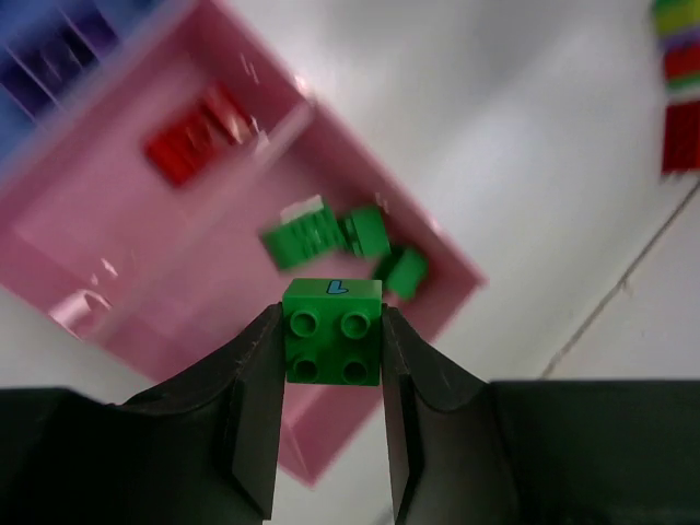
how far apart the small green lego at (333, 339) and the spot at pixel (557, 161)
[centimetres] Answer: They're about 29 cm apart.
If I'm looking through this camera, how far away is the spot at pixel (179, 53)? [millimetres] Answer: It's about 251 mm away.
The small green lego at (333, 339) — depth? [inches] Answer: That's 5 in.
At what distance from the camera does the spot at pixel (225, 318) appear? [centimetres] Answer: 29 cm, roughly.
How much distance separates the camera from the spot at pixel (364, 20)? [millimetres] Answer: That's 284 mm.
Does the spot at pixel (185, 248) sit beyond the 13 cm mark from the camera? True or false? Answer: True.
